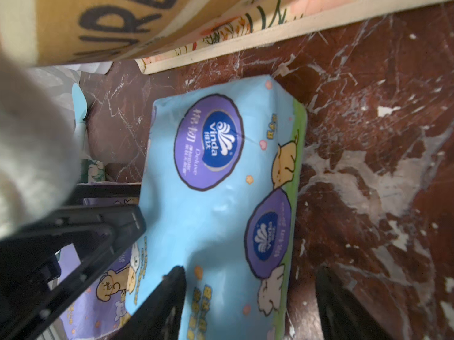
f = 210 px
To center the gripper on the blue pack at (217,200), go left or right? Left
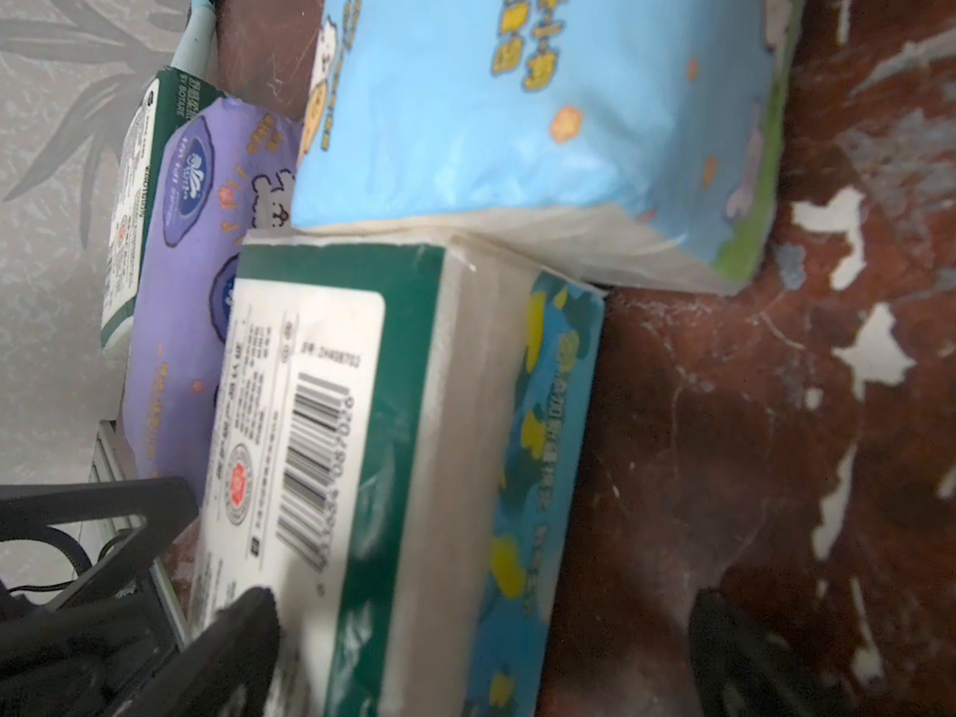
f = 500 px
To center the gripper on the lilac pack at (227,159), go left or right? Left
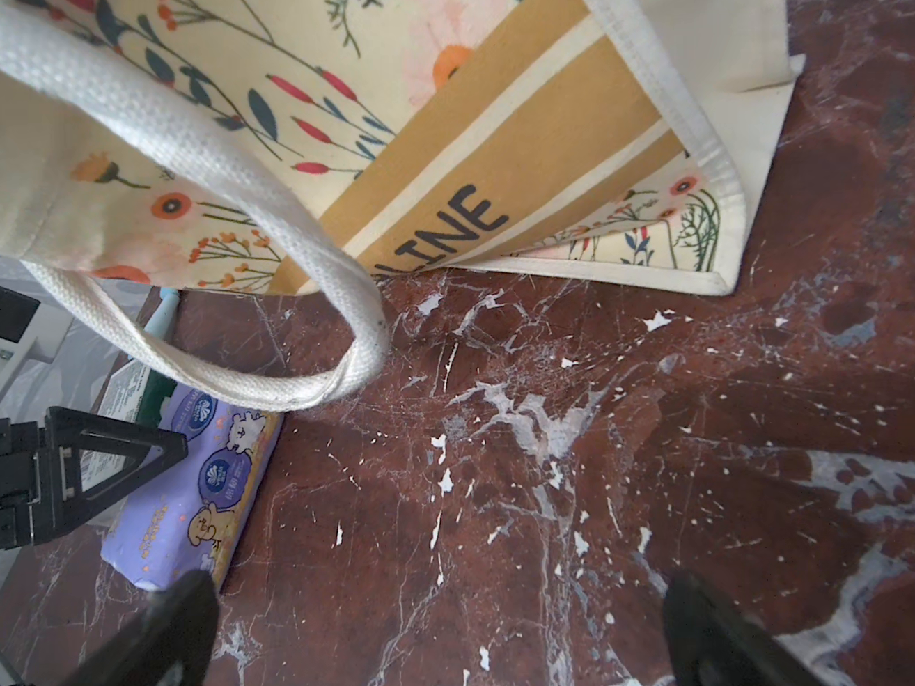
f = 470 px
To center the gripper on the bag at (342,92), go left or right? Left
